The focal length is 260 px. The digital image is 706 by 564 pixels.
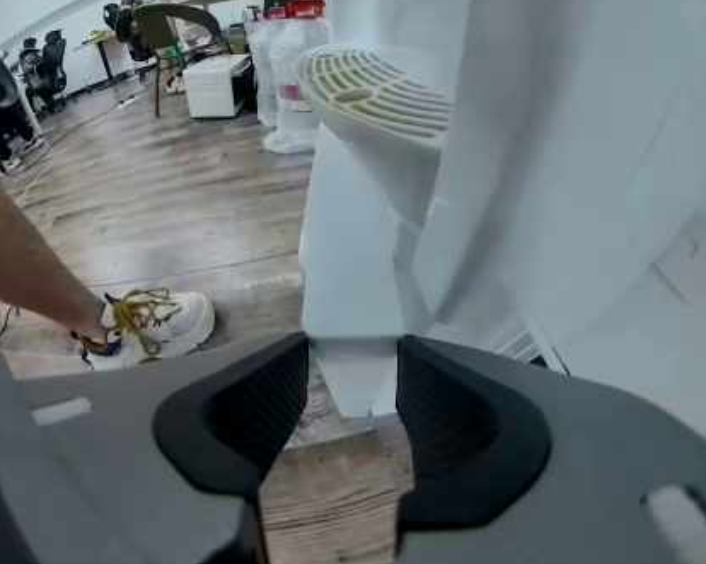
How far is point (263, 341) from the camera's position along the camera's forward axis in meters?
0.094

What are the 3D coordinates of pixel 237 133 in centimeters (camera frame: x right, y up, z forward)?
(-51.7, 62.6, 94.4)

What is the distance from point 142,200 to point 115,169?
40.5cm

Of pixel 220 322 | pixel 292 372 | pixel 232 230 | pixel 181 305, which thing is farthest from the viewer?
pixel 232 230

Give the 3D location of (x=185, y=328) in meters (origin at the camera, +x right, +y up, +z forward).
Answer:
(-0.299, -0.096, 0.431)

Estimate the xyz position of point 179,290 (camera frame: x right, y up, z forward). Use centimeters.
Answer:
(-38.6, -3.6, 52.8)

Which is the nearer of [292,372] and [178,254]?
[292,372]

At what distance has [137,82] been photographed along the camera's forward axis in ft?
6.017

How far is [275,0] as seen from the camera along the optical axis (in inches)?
73.02

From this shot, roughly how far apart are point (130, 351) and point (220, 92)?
116.6cm

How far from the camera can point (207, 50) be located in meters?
0.982

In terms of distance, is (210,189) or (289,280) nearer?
(289,280)

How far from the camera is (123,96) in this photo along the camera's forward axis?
1.542 metres

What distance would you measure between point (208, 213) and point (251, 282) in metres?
0.292

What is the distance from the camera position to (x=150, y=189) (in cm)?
72.9

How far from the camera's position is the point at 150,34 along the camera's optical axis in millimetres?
695

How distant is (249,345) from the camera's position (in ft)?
0.292

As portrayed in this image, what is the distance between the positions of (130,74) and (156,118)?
2869 millimetres

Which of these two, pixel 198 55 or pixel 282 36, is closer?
pixel 282 36

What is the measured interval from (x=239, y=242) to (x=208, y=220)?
5.73 inches

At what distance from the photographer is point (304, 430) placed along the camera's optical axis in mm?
394

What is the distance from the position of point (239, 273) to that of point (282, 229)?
15.7 centimetres

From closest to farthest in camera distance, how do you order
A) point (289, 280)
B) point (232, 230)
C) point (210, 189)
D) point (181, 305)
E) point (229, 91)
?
point (181, 305) < point (289, 280) < point (232, 230) < point (210, 189) < point (229, 91)
